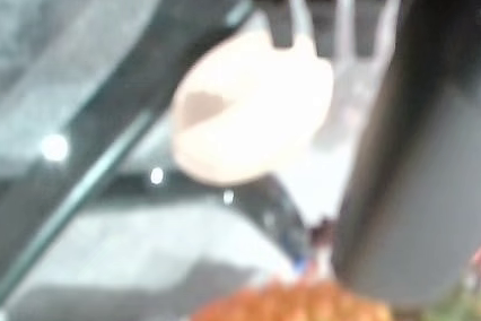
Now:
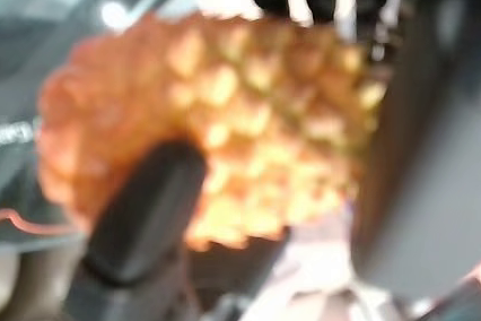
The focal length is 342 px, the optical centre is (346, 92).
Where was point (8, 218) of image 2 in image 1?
out of view
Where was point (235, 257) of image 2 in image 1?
out of view
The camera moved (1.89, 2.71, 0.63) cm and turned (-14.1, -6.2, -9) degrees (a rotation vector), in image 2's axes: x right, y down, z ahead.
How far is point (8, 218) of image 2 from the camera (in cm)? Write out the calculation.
In image 1: out of view, so can't triangulate
Depth ~ 46.9 cm
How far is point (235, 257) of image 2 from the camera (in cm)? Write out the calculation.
In image 1: out of view, so can't triangulate
Depth ~ 18.2 cm
